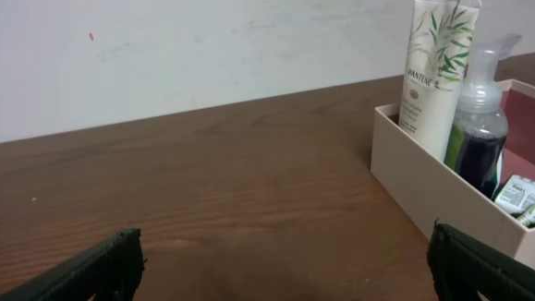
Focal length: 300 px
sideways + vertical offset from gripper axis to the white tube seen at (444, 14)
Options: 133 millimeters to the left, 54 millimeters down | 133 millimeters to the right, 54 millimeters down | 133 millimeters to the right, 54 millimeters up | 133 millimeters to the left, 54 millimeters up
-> 133 millimeters to the right, 54 millimeters up
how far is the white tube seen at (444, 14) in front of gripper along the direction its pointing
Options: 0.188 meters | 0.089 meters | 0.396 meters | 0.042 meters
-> 0.188 meters
